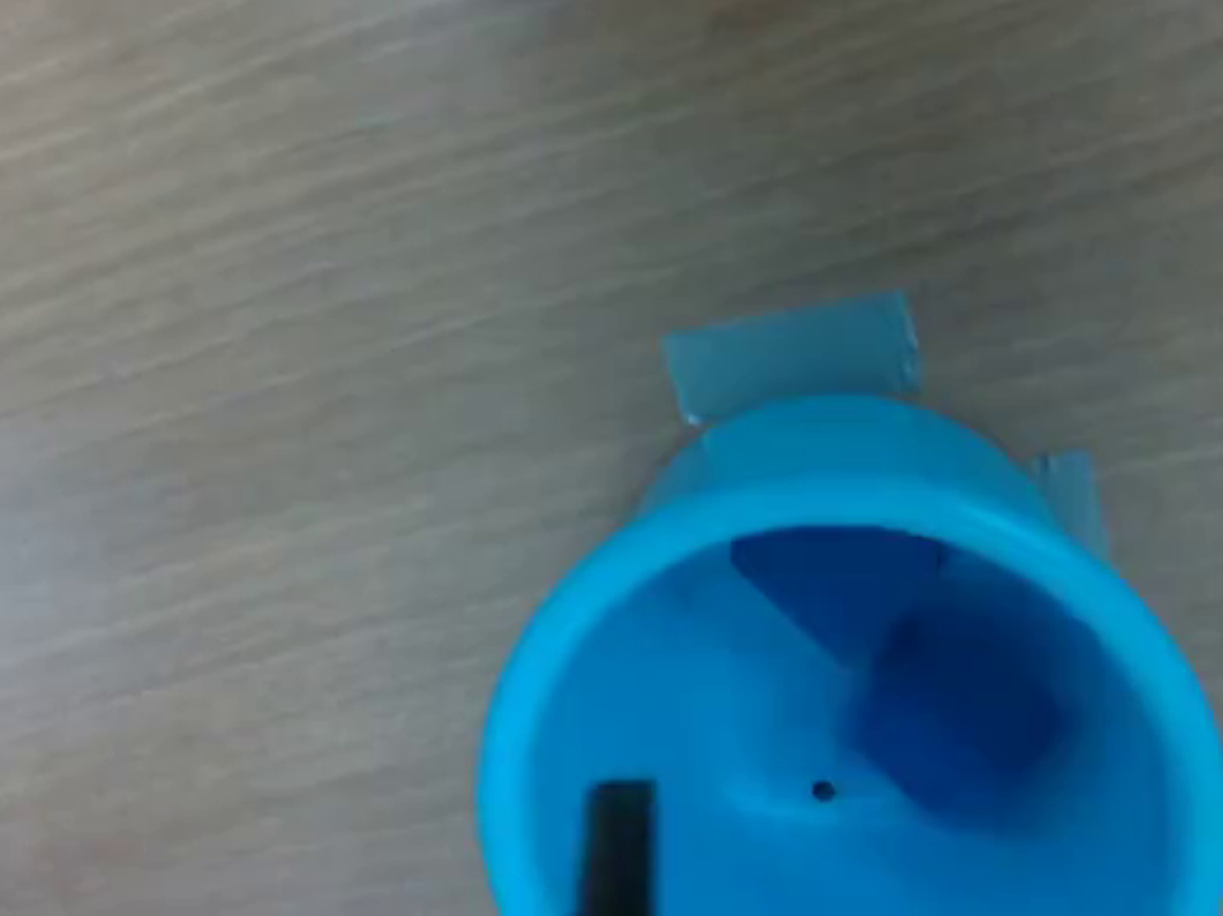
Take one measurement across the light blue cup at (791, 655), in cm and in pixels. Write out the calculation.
True size: about 8.6 cm
Edges: (514, 655), (1179, 655)
Size in the image = 1179 - 514 = 665 px
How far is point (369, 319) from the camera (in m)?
0.263
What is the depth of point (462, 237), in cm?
25.7
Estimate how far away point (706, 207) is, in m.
0.250
